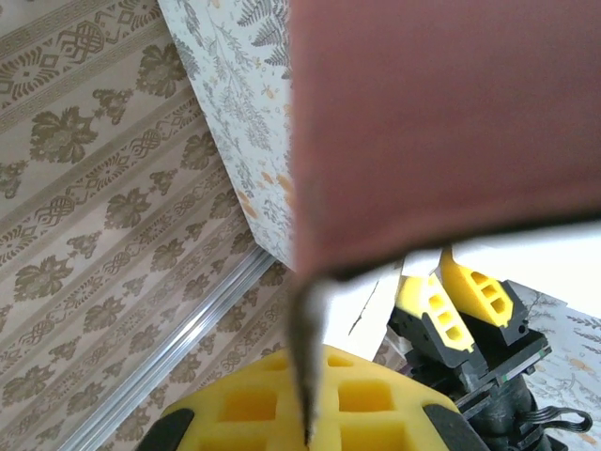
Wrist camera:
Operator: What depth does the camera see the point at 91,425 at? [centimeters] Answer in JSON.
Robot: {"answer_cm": 69.6}
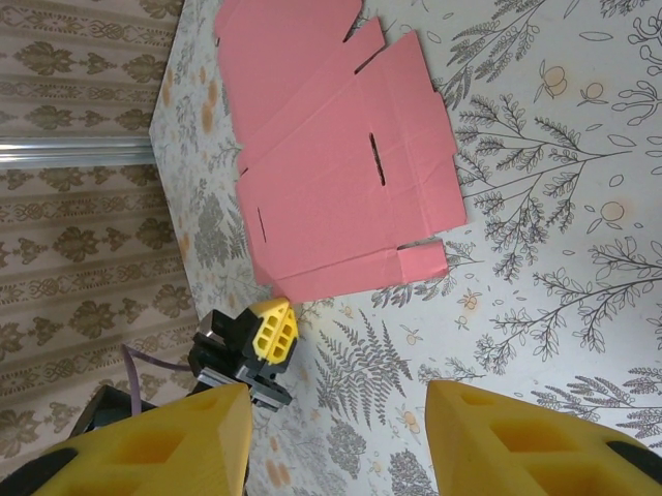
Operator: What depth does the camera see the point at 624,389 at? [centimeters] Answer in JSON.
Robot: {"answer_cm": 19.0}
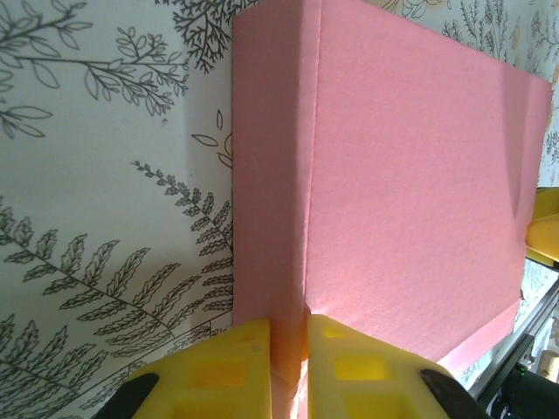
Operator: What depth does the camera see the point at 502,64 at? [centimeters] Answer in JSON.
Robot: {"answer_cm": 15.0}
